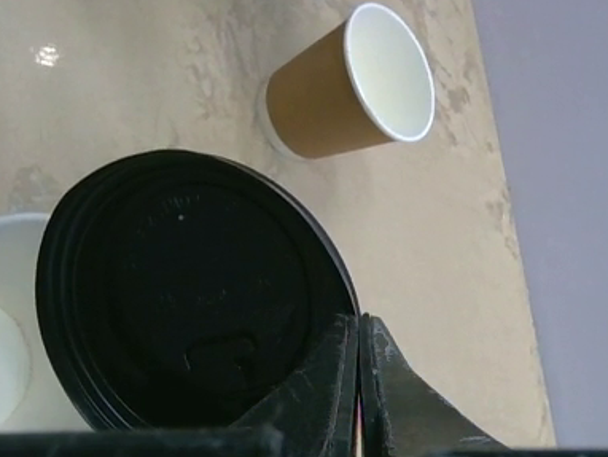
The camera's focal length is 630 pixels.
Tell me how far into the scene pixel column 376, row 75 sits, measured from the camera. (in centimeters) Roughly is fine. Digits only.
40
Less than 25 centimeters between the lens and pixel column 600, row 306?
No
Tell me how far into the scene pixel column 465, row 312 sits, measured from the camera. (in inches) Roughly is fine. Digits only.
22
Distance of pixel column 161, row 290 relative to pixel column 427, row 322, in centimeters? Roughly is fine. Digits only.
38
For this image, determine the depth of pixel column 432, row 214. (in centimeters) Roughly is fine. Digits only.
56
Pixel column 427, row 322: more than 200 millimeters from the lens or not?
Yes
